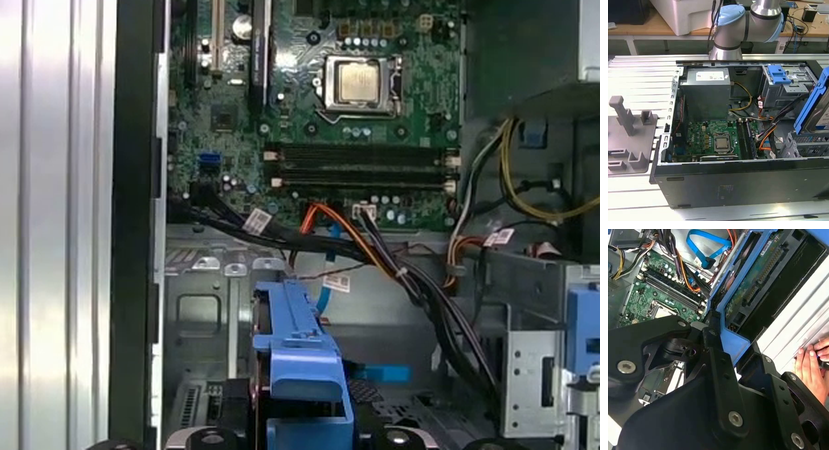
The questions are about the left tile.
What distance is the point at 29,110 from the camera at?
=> roughly 42.0 cm
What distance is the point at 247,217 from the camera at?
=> roughly 36.2 cm
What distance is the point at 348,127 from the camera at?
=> roughly 43.7 cm
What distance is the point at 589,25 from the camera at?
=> roughly 30.9 cm
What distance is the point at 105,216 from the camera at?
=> roughly 43.0 cm
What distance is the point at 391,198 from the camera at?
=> roughly 44.1 cm
